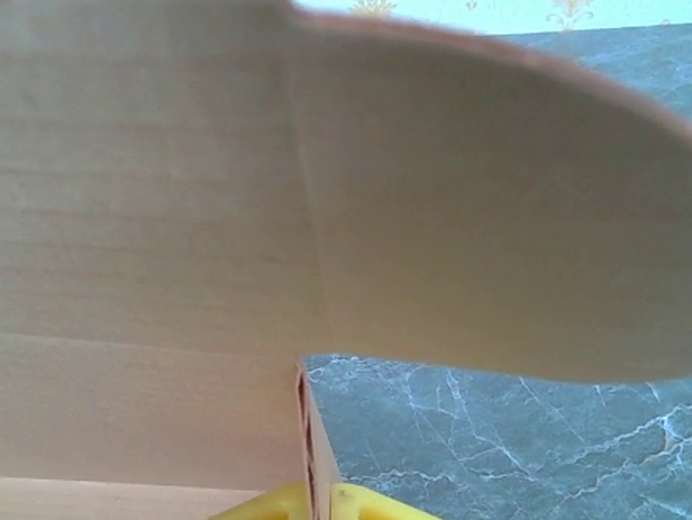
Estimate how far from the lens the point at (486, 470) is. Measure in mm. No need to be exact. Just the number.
192

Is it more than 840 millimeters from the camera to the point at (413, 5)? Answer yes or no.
no

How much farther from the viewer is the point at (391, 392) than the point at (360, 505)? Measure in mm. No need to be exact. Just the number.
135

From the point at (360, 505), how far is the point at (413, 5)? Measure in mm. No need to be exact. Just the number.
433

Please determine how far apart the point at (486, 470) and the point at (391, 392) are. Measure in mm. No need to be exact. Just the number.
43

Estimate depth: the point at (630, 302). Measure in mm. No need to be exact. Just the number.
62

